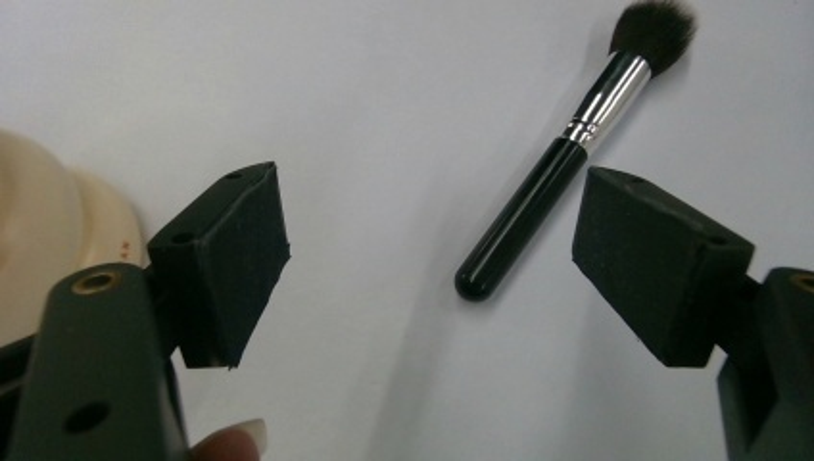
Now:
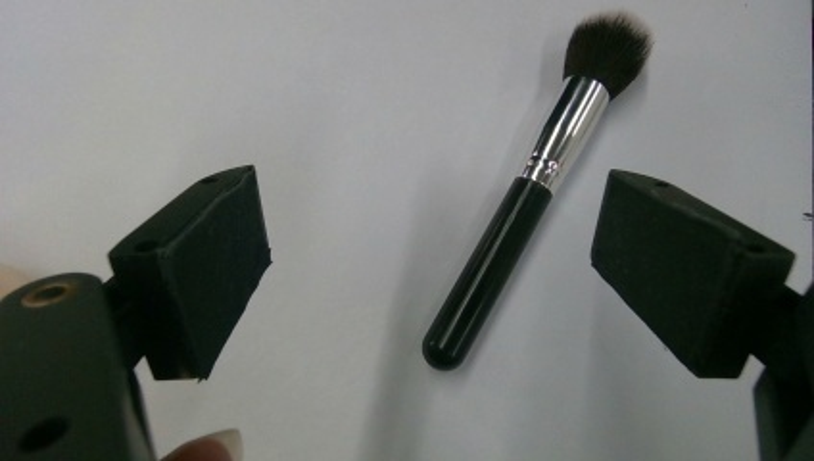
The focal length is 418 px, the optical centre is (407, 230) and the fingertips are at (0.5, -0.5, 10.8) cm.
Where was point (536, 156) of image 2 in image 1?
[576, 119]
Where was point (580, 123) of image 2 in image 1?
[621, 94]
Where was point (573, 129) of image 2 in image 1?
[613, 98]
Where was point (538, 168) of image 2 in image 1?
[577, 129]
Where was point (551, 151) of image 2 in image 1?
[591, 115]
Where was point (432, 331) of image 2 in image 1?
[465, 265]
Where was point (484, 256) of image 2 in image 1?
[516, 208]
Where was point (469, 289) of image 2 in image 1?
[501, 232]
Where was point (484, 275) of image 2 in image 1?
[516, 222]
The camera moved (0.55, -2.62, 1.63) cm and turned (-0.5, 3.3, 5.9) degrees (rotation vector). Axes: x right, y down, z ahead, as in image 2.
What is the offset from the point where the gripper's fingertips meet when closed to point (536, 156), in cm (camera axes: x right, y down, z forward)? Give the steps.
Same point in image 1: (576, 119)
Lens distortion: small
Corrected for the turn = (576, 119) rotated by (0.5, -3.3, -5.9) degrees = (537, 102)
Parallax in y = 102 − 156 = -54 px
Pixels from centre = 102 − 230 = -128 px
Depth = (focal length × move down − pixels from centre × move ahead) ÷ parallax = (418 × (-2.62) − (-128) × 1.63) ÷ (-54) = (-1095.16 − (-208.64)) ÷ (-54) = -886.52 ÷ (-54) = 16.4 cm
Right of the camera = (x − centre x) × depth ÷ focal length = (536 − 407) × 16.4 ÷ 418 = 5.1 cm
Down from the camera = (y − centre y) × depth ÷ focal length = (156 − 230) × 16.4 ÷ 418 = -2.9 cm
From the fingertips = (right, down, depth) − fingertips = (5.1, -2.9, 16.4) − (0.5, -0.5, 10.8) = (4.6, -2.4, 5.6) cm
Between the fingers? no
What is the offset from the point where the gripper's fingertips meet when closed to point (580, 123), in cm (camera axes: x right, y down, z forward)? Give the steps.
Same point in image 1: (621, 94)
Lens distortion: small
Corrected for the turn = (621, 94) rotated by (0.5, -3.3, -5.9) degrees = (577, 74)
Parallax in y = 74 − 123 = -49 px
Pixels from centre = 74 − 230 = -156 px
Depth = (focal length × move down − pixels from centre × move ahead) ÷ parallax = (418 × (-2.62) − (-156) × 1.63) ÷ (-49) = (-1095.16 − (-254.28)) ÷ (-49) = -840.88 ÷ (-49) = 17.2 cm
Right of the camera = (x − centre x) × depth ÷ focal length = (580 − 407) × 17.2 ÷ 418 = 7.1 cm
Down from the camera = (y − centre y) × depth ÷ focal length = (123 − 230) × 17.2 ÷ 418 = -4.4 cm
From the fingertips = (right, down, depth) − fingertips = (7.1, -4.4, 17.2) − (0.5, -0.5, 10.8) = (6.6, -3.9, 6.4) cm
Between the fingers? no
